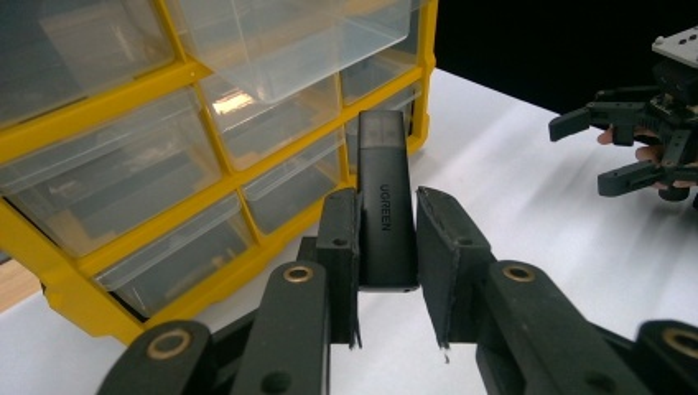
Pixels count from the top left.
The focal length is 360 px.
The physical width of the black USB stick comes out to 0.013 meters.
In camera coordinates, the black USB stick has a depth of 0.093 meters.
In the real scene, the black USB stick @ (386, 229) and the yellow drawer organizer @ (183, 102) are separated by 0.190 meters, point to point.
